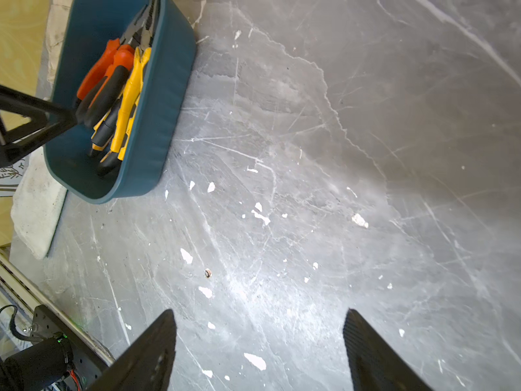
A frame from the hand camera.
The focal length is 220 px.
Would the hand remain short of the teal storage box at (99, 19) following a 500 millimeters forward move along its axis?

no

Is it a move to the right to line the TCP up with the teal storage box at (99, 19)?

no

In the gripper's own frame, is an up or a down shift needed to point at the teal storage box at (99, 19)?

up

